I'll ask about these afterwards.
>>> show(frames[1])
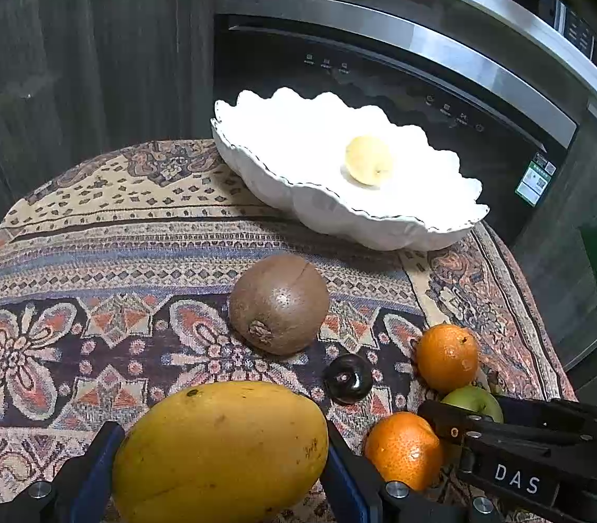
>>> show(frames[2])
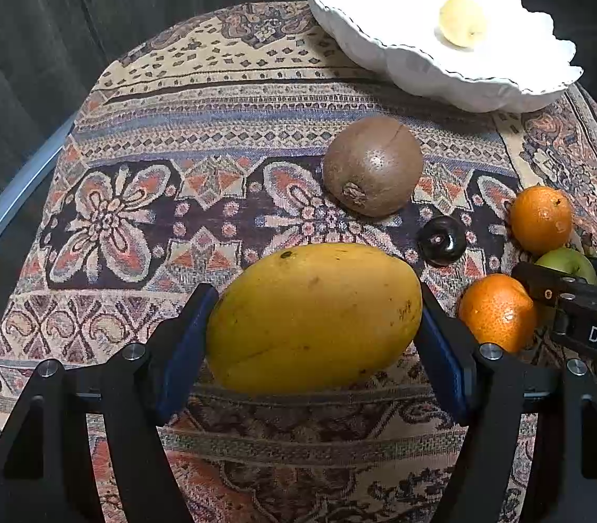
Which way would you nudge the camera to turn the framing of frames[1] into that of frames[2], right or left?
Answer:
left
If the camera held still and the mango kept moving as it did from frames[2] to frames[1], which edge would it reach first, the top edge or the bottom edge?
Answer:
the bottom edge
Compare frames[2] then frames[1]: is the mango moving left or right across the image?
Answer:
left
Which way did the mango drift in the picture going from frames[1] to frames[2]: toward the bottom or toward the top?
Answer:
toward the top
